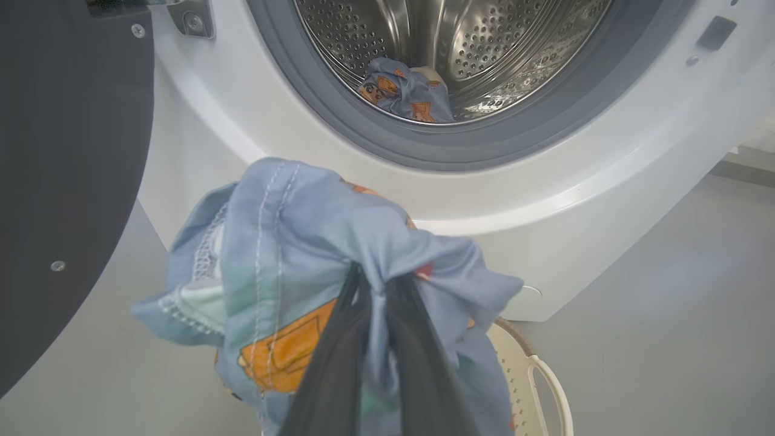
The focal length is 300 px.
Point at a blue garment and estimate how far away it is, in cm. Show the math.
Location: (399, 89)
Edges: (365, 79), (449, 103)
Size in the image = √((449 - 365)² + (103 - 79)²) = 87 px
Physical size ≈ 12.8 cm
Depth = focal length · physical size / size in the image = 300 · 12.8 / 87 = 44.1 cm
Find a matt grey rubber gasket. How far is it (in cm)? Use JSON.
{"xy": [480, 144], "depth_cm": 29.5}
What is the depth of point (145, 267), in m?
0.47
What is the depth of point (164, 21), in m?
0.22
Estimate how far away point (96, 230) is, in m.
0.18
